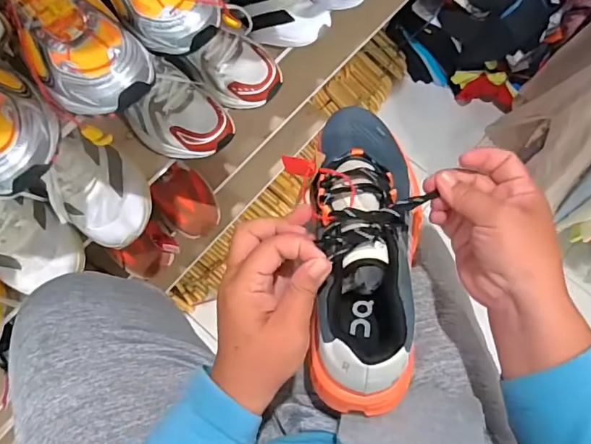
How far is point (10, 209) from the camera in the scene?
0.58 m

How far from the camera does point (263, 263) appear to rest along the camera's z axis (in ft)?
1.08

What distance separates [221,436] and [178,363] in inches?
6.65

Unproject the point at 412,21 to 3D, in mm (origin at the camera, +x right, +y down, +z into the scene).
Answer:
(359, -614, 1429)

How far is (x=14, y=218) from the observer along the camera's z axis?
0.58m

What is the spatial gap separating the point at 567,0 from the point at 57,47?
1.35m

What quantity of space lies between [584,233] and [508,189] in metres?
0.91

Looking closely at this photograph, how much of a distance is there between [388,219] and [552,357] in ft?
0.47

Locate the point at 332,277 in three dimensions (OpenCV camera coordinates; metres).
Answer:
(0.029, 0.043, 0.358)

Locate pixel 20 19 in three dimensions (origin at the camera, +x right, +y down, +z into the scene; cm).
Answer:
(-25.4, -18.6, 43.5)

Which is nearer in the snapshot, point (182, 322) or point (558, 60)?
point (182, 322)

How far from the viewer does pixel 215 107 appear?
651 millimetres

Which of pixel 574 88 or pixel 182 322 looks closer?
pixel 182 322

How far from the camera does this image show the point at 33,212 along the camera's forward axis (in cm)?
59.8

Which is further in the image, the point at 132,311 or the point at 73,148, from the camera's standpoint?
the point at 73,148

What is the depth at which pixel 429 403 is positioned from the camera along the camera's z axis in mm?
380

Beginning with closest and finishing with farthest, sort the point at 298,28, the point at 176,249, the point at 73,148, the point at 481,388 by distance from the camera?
the point at 481,388, the point at 73,148, the point at 298,28, the point at 176,249

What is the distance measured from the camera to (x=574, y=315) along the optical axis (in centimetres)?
32.2

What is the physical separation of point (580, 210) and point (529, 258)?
85.0cm

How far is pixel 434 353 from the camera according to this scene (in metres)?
0.42

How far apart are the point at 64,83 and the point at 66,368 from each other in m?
0.27

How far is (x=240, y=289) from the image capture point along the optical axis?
32.5 centimetres

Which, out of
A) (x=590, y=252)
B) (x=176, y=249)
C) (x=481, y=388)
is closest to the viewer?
(x=481, y=388)
